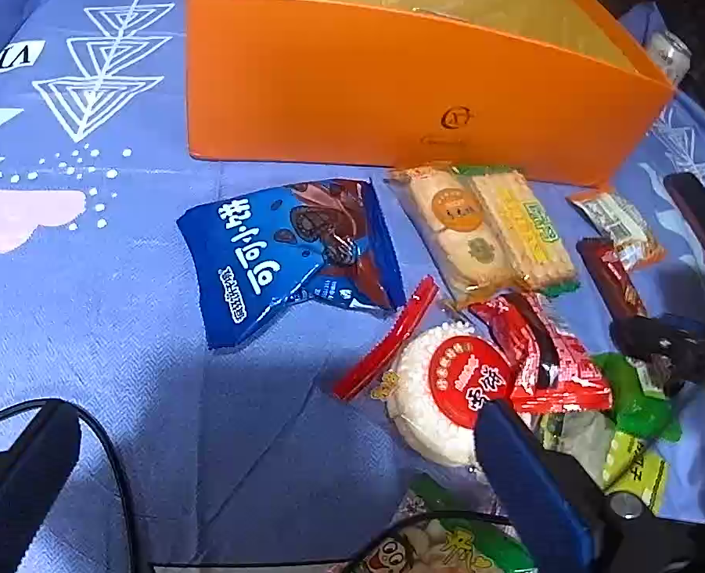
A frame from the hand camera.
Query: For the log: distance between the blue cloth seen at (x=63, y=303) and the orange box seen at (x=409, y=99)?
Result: 22.2 centimetres
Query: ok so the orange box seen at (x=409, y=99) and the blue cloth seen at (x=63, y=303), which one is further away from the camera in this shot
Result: The orange box
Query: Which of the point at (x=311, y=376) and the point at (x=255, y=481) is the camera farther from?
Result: The point at (x=311, y=376)
